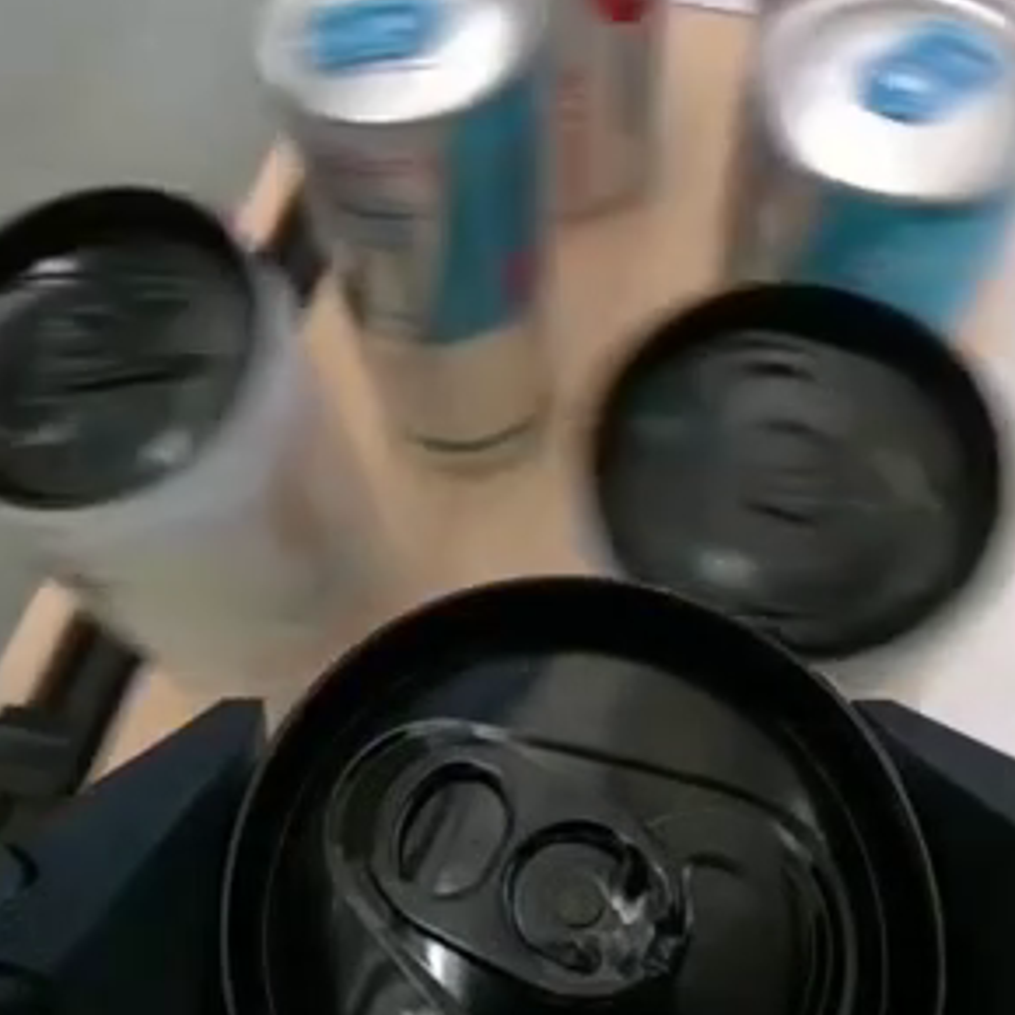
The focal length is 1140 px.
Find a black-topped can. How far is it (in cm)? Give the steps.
Position in the image: (796, 470)
Endpoints: (618, 376), (989, 550)
Span in pixels = √((989 - 618)² + (550 - 376)²) = 410 px
Actual span ≈ 5.3 cm
Depth = focal length · actual span / span in pixels = 1140 · 5.3 / 410 = 14.7 cm
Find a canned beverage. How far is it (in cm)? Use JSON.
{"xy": [575, 908], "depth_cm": 8.4}
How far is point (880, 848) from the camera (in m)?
0.086
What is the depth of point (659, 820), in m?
0.089
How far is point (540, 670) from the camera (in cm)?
9.5
